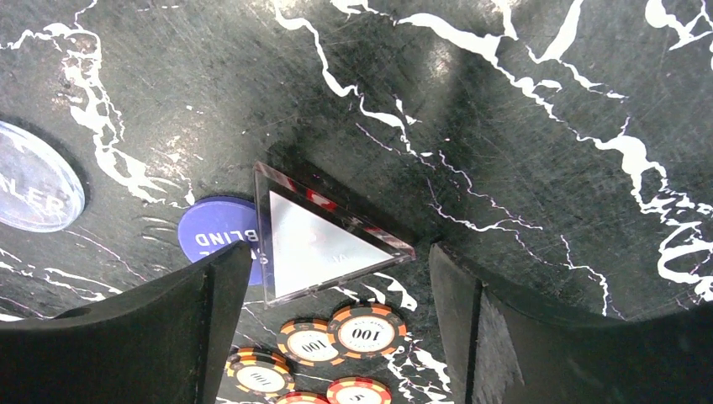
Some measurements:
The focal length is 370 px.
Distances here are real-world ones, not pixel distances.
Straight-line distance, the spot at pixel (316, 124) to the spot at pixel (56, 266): 15.4 centimetres.
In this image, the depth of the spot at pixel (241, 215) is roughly 14.4 centimetres.
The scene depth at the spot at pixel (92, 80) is 11.9 centimetres.
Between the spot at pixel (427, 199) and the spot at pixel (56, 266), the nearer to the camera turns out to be the spot at pixel (427, 199).
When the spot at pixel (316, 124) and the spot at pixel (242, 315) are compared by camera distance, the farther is the spot at pixel (242, 315).
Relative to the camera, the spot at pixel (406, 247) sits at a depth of 14.8 centimetres.
